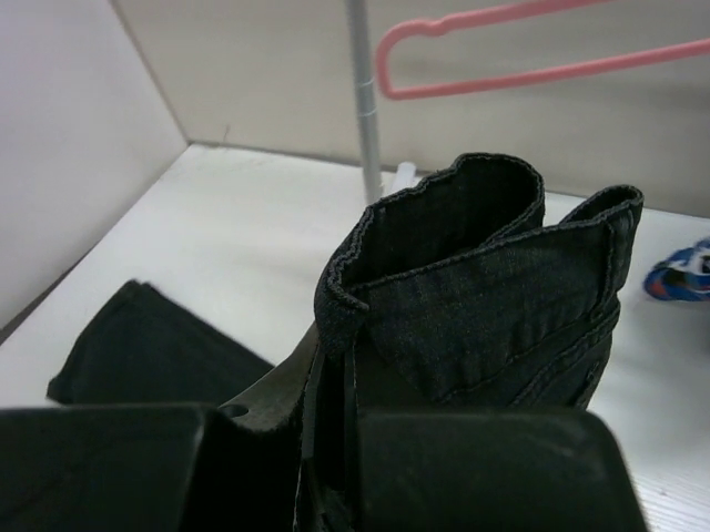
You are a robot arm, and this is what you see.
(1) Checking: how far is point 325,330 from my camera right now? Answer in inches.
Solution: 4.7in
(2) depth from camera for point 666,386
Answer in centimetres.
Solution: 49.6cm
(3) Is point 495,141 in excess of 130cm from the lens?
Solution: No
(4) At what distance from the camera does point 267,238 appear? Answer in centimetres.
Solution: 74.1cm
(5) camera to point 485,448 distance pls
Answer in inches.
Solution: 1.2in
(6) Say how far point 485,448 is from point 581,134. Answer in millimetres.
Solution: 717mm
